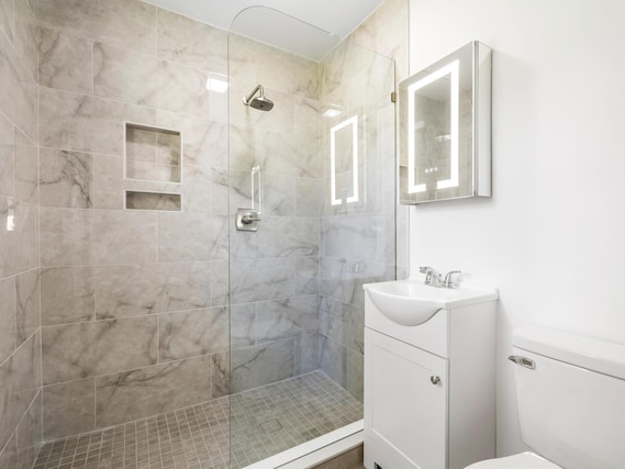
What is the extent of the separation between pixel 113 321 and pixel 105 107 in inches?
52.4

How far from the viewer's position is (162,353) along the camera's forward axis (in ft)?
6.79

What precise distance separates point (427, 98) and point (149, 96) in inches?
68.6

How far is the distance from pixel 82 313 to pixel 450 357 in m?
2.04

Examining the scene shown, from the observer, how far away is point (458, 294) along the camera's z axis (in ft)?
4.23

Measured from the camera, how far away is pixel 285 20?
1.70 metres

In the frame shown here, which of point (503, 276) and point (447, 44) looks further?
point (447, 44)

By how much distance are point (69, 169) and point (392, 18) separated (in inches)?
84.5

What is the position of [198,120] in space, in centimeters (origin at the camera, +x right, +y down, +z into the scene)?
(-80, -80, 217)

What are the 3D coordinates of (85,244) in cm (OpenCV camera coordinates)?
(-137, 6, 188)

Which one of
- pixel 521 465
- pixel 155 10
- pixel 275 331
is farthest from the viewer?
pixel 155 10

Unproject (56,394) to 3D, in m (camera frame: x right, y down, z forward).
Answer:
(-1.48, 0.93, 1.81)

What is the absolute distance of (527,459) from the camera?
0.93m

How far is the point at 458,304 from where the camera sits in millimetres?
1174

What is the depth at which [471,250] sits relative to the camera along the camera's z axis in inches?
56.4

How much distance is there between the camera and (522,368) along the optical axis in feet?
3.39

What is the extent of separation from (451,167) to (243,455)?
1719mm

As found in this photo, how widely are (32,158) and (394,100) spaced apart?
2051mm

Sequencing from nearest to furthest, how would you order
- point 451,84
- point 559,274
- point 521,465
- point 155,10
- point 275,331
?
point 521,465
point 559,274
point 451,84
point 275,331
point 155,10

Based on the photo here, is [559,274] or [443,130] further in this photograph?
[443,130]

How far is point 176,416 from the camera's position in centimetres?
203

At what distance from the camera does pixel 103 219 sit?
192 centimetres

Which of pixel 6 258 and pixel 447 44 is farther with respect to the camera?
pixel 447 44
